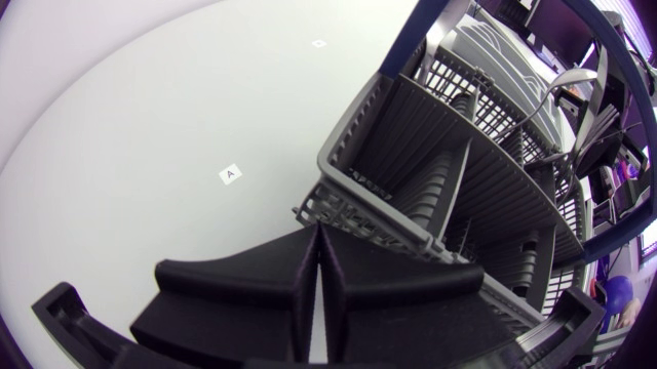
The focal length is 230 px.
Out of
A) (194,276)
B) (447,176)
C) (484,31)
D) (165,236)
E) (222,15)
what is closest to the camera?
(194,276)

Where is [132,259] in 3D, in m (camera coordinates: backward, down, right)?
(-0.145, 0.082, -0.165)

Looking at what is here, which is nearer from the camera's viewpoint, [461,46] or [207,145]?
[207,145]

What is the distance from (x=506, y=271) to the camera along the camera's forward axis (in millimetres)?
131

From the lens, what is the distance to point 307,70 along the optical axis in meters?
0.277

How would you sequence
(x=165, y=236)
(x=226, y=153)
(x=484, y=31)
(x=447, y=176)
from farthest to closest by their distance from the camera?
(x=484, y=31)
(x=226, y=153)
(x=165, y=236)
(x=447, y=176)

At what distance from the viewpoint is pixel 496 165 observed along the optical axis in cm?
12.3

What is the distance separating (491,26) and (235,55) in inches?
50.30

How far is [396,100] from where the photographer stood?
5.48 inches

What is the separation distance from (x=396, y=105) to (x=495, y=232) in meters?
0.149

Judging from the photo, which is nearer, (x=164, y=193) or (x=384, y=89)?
(x=384, y=89)

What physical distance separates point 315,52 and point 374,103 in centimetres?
21.4

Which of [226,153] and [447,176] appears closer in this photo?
[447,176]

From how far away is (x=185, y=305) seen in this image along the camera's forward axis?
0.116 feet

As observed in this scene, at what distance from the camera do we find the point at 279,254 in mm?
62

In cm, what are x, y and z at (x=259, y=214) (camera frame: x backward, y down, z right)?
(-18.6, 3.9, -4.9)

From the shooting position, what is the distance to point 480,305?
1.32 inches

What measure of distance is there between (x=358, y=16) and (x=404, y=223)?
0.435 meters

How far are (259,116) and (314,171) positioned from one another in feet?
0.276

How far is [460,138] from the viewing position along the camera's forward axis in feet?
0.421

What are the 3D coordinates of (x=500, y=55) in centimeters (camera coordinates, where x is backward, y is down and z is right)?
(-34.7, -24.2, 39.4)

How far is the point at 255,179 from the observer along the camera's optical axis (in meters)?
0.200

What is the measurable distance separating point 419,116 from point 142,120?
281 millimetres
